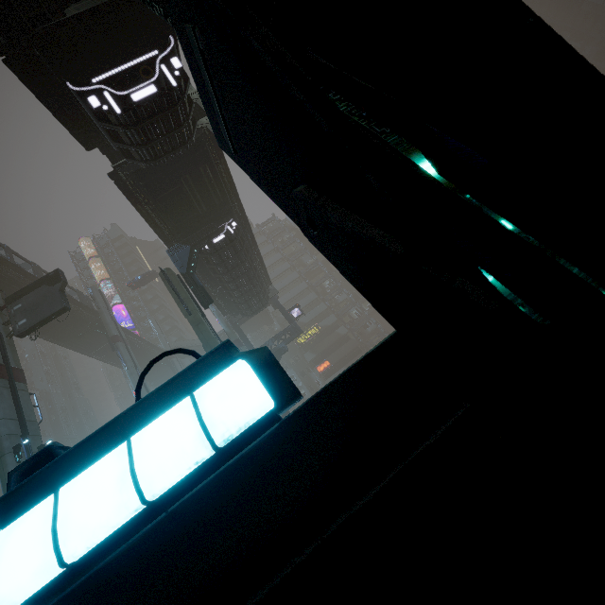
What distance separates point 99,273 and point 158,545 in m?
82.7

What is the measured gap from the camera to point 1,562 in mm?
1008

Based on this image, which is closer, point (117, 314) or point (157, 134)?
point (157, 134)

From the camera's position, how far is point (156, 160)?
13.2m

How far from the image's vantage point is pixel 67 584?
1.01 metres

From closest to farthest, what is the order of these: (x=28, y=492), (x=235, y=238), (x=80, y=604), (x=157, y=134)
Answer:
1. (x=80, y=604)
2. (x=28, y=492)
3. (x=157, y=134)
4. (x=235, y=238)

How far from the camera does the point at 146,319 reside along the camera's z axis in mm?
63469

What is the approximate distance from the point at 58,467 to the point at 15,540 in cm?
23

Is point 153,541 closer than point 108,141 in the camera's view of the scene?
Yes

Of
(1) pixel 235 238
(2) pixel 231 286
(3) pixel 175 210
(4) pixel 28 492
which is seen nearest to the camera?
(4) pixel 28 492

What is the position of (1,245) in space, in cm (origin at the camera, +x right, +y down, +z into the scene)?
(-2756, -523, 2769)

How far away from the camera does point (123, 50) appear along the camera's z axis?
32.9 ft

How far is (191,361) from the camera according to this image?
55938 millimetres

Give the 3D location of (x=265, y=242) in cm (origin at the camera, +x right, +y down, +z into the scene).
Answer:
(-811, -1303, 6569)

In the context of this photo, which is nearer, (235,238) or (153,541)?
(153,541)

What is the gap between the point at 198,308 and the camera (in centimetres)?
1753

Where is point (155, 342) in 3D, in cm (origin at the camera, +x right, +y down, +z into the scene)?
(-2967, 811, 6106)

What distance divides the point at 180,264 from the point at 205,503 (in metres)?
19.1

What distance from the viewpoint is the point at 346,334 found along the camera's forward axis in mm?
55062

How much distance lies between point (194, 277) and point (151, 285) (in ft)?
178

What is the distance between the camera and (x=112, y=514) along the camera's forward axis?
40.4 inches

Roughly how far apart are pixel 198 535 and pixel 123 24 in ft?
44.1

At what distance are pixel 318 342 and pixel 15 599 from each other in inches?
2141
